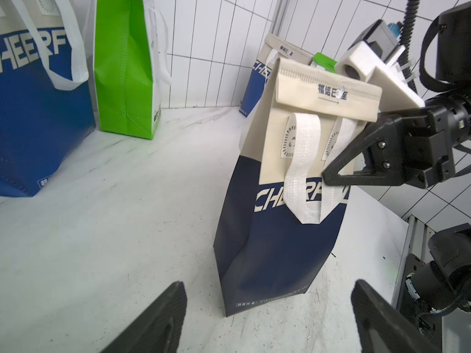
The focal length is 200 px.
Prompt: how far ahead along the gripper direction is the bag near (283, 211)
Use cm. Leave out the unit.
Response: 9.2

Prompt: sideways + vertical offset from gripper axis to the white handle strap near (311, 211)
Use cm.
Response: right: 5.1, down: 3.5

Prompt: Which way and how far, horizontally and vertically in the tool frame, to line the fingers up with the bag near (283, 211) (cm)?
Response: right: 2.2, down: 2.7

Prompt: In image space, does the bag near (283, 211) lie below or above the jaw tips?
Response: Above

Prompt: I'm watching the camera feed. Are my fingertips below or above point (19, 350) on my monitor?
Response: Above

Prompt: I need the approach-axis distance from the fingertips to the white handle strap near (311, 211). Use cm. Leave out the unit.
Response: 10.3

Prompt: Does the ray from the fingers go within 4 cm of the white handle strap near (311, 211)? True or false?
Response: False

